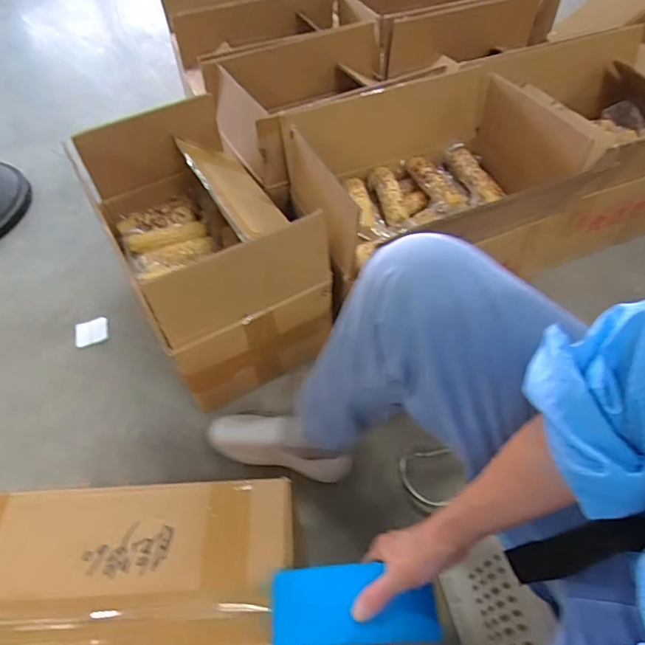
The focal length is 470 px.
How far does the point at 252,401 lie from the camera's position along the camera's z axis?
0.864 metres

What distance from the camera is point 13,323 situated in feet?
3.309

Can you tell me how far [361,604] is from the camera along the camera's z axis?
17.10 inches

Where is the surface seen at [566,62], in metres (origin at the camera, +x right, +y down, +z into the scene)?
(0.530, -0.565, 1.018)

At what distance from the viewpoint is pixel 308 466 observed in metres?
0.778

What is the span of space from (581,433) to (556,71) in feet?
3.280

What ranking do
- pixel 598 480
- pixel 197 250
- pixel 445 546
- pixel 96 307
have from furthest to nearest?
pixel 96 307 → pixel 197 250 → pixel 445 546 → pixel 598 480

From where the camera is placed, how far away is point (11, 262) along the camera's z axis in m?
1.151

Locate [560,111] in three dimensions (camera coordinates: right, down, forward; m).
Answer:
(0.480, -0.425, 0.946)

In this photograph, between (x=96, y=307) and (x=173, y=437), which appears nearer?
(x=173, y=437)

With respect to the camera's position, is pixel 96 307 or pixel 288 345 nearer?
pixel 288 345

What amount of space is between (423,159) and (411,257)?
2.073 ft

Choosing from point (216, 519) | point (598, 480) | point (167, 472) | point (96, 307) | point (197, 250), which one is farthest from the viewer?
point (96, 307)

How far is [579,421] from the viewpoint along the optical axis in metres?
0.324

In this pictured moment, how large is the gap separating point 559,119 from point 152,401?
976mm

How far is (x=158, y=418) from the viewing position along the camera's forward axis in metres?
0.863

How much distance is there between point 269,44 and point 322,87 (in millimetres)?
220

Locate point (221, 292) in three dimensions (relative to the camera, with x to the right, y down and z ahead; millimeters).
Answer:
(-146, -43, 676)

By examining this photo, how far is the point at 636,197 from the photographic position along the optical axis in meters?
0.982

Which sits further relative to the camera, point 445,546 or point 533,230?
point 533,230

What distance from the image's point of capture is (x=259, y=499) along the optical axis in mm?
565

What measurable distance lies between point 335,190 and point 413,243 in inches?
11.44

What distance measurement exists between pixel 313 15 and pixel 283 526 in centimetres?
141.4
